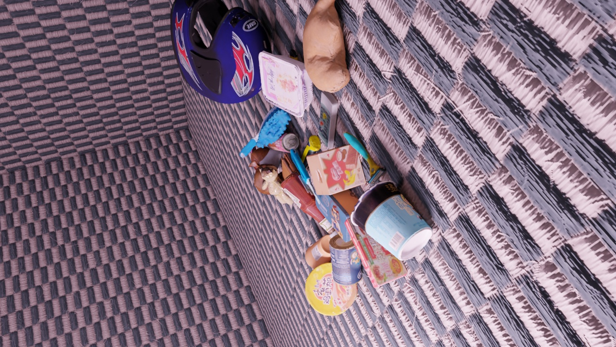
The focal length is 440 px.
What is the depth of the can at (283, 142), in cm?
134.2
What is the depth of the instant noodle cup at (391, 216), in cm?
80.7
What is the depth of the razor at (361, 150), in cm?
91.6
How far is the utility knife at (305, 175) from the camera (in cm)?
115.9
